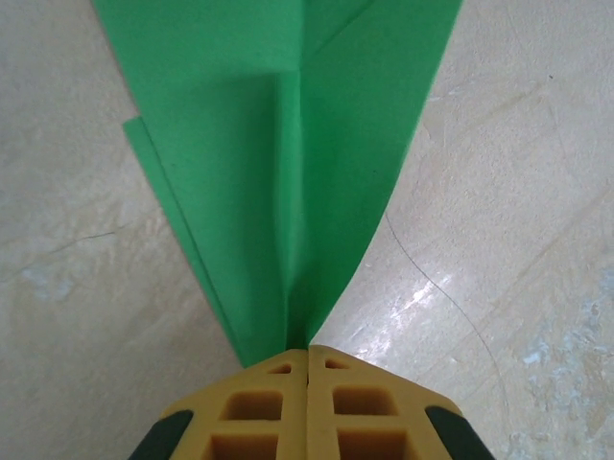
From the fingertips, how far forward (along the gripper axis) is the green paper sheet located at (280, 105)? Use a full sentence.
In the gripper's forward direction, the gap from the tips to the green paper sheet located at (280, 105) measures 37 mm.

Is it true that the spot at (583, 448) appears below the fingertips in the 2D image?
Yes.

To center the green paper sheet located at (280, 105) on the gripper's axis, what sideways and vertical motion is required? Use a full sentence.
It's 7 mm left and 57 mm up in the gripper's frame.

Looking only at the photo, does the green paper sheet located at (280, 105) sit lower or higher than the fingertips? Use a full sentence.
The green paper sheet located at (280, 105) is higher in the photo.

